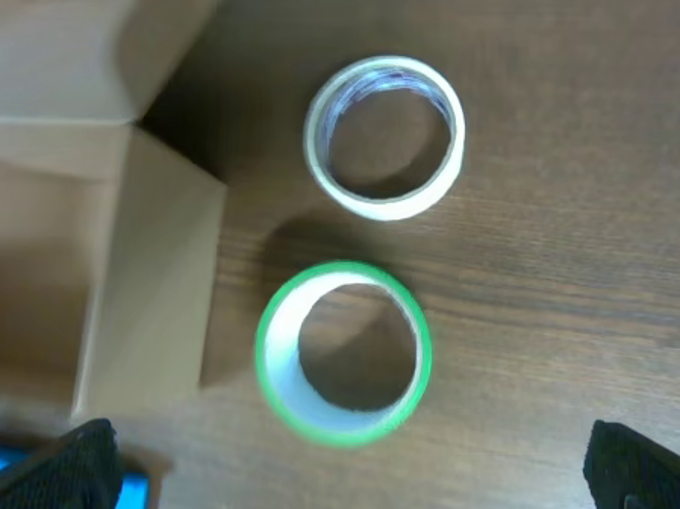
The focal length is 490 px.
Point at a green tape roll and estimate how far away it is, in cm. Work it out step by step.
Location: (336, 426)
Opposite edges: (279, 289), (407, 417)
Size in the image = sqrt((407 - 279)^2 + (417 - 289)^2) = 181 px
True size ≈ 8.9 cm
Distance = focal length * true size / size in the image = 490 * 8.9 / 181 = 24.1 cm
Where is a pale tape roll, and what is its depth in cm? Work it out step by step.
Location: (380, 74)
Opposite edges: (384, 56), (384, 220)
Size in the image = 220 - 56 = 164 px
True size ≈ 9.5 cm
Distance = focal length * true size / size in the image = 490 * 9.5 / 164 = 28.4 cm
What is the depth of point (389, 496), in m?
0.280
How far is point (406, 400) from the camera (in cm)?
23.7
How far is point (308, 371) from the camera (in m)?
0.297
